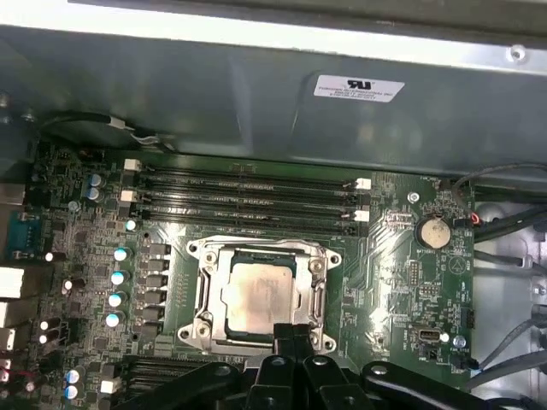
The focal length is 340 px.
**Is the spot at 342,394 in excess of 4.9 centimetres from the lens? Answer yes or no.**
yes

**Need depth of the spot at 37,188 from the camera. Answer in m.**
~0.212 metres

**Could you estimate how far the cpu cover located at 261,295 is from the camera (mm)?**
~215 millimetres

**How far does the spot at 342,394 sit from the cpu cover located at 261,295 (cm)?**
~12.9 centimetres

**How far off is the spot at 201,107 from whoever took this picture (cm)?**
~15.7 centimetres

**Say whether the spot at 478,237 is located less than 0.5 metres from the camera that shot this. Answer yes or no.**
yes

